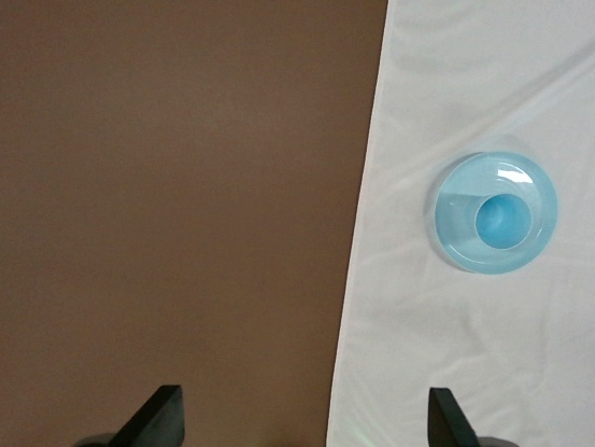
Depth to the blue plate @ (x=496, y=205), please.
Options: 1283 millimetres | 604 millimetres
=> 604 millimetres
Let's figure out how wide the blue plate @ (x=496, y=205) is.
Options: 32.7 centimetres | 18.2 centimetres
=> 18.2 centimetres
